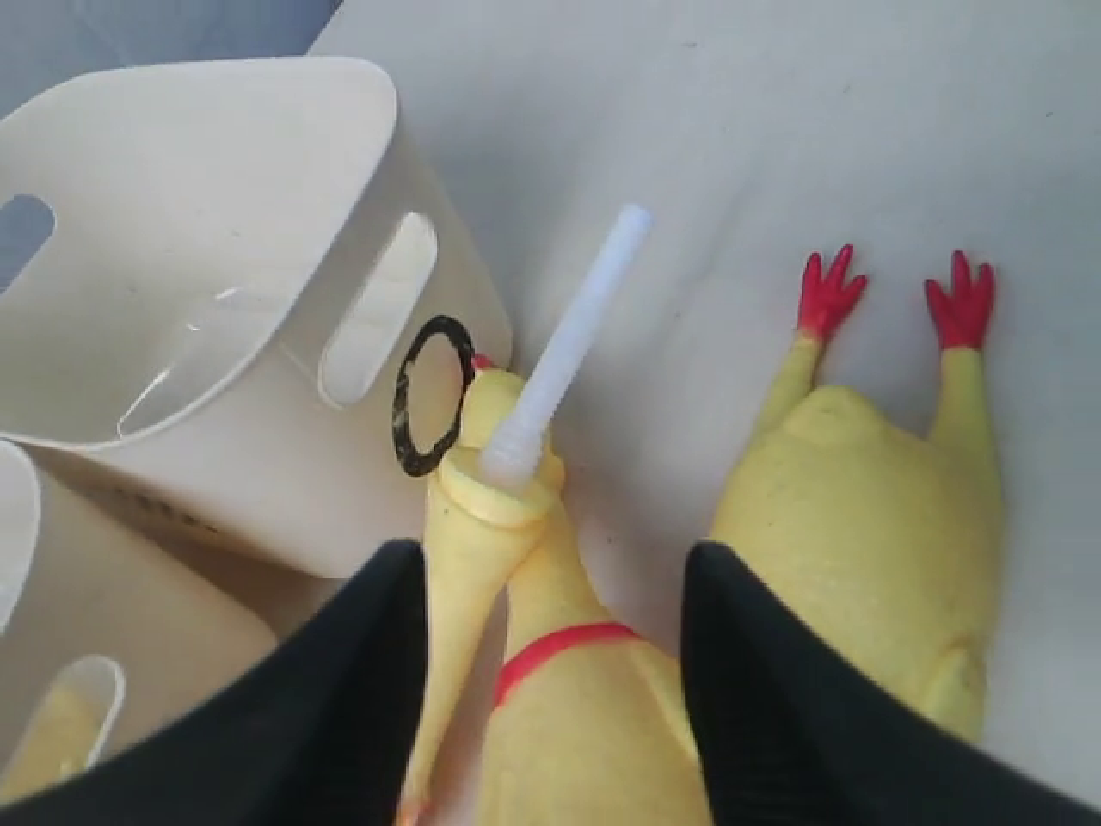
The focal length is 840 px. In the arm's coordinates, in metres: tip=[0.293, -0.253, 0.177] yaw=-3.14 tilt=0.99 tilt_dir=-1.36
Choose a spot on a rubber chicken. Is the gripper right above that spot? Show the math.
Rubber chicken: at (866, 520)
Going straight down, the gripper lands at: (735, 803)
Gap right in the image ~ 0.051 m
Gap up in the image ~ 0.059 m
Image right, in the arm's axes = (cos(yaw), sin(yaw)) = (cos(-3.14), sin(-3.14)) = (-1.000, -0.002)
Image up, in the arm's axes = (-sin(yaw), cos(yaw)) = (0.002, -1.000)
Move = gap right * image right + gap up * image up = 0.051 * (-1.000, -0.002) + 0.059 * (0.002, -1.000) = (-0.051, -0.059) m
New position = tip + move = (0.293, -0.253) + (-0.051, -0.059) = (0.242, -0.312) m
Distance to move = sqrt((-0.051)**2 + (-0.059)**2) = 0.078 m
Lined up (within 0.02 m)? 0.078 >= 0.02, so no
